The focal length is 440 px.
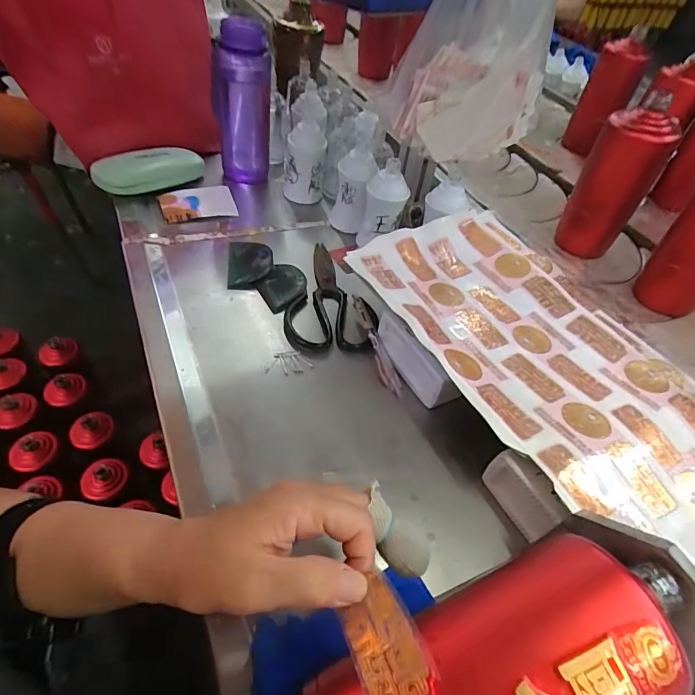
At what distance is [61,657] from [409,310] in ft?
1.210

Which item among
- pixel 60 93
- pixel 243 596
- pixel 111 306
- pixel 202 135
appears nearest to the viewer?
pixel 243 596

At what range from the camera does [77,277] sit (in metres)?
1.486

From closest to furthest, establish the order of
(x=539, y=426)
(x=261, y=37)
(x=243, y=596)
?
(x=243, y=596) < (x=539, y=426) < (x=261, y=37)

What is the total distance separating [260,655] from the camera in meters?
0.264

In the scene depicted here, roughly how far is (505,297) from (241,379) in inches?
11.97

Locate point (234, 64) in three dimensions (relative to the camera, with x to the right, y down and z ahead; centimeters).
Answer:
(-14.3, -35.8, 57.0)

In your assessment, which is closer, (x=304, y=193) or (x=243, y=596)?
(x=243, y=596)

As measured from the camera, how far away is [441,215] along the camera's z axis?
552 mm

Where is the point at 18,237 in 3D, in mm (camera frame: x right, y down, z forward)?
(-1144, -379, 1546)

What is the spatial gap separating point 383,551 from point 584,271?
1.710 feet

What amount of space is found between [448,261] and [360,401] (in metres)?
0.211

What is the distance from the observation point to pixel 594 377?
0.425 metres

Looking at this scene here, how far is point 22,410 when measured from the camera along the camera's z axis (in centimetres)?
83.8

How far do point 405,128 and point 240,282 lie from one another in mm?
255

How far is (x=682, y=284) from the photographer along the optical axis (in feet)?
1.720

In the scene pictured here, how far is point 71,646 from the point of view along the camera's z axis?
26.1 cm

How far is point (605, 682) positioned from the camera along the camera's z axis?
0.596ft

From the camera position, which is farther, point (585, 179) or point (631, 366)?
point (585, 179)

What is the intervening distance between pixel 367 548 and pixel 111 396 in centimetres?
93.4

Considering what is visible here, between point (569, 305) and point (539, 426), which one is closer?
point (539, 426)

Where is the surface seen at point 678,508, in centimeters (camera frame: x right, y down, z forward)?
(25.6, 12.5, 33.7)

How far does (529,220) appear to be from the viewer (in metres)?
0.661
